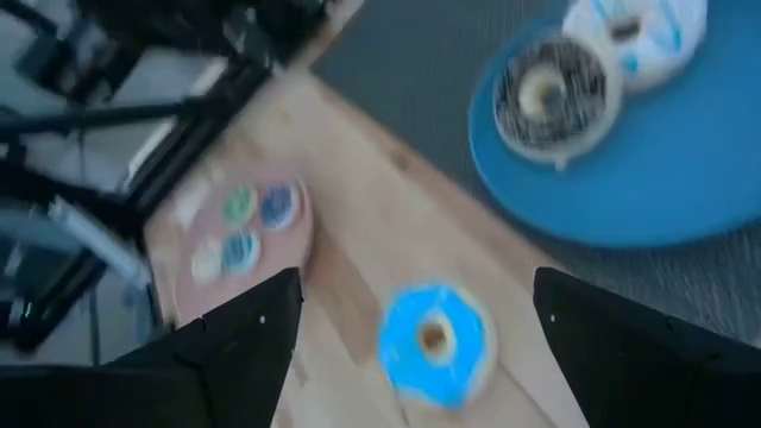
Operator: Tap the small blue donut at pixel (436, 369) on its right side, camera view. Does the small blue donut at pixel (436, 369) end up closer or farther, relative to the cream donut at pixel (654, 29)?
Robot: Farther
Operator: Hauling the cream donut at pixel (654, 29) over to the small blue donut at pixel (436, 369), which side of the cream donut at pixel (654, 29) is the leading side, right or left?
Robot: Left
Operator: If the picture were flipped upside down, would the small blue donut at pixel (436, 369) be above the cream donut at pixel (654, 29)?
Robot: Yes
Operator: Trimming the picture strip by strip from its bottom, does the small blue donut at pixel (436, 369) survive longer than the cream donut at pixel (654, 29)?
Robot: No
